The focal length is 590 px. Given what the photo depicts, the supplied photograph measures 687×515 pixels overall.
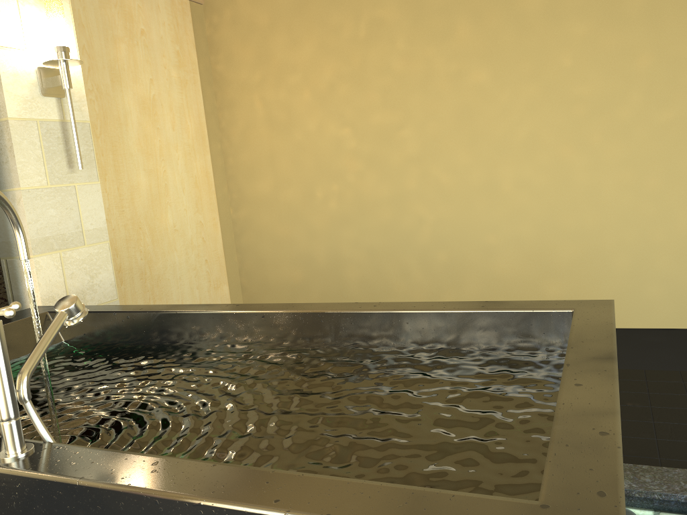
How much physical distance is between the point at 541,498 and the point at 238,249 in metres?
4.19

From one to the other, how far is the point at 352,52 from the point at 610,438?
3.66 meters

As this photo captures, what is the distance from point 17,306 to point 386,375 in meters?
0.85

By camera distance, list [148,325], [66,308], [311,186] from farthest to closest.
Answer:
[311,186] → [148,325] → [66,308]

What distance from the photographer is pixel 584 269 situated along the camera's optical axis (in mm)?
3723

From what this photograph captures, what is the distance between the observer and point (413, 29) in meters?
3.90

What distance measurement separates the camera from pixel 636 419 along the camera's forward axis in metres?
2.48

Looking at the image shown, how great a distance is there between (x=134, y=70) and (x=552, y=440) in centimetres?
366

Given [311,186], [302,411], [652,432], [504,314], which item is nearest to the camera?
[302,411]

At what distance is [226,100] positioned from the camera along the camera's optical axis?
4558 mm

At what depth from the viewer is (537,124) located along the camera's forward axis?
12.1ft

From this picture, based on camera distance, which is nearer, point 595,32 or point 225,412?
point 225,412

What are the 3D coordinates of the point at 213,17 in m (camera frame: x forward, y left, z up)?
(4.48, 0.98, 1.74)

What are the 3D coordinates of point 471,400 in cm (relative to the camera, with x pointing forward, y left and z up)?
(129, -28, -33)

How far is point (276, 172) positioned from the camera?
14.7 feet

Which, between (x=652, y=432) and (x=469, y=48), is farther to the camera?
(x=469, y=48)

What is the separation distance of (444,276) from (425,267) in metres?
0.15

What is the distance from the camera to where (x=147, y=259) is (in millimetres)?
3825

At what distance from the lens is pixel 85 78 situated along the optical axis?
3.43m

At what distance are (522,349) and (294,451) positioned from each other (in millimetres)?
711

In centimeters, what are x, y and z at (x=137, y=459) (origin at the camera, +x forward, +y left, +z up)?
(92, 32, -33)

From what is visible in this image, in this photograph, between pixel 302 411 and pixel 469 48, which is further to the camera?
pixel 469 48

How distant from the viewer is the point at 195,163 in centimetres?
431
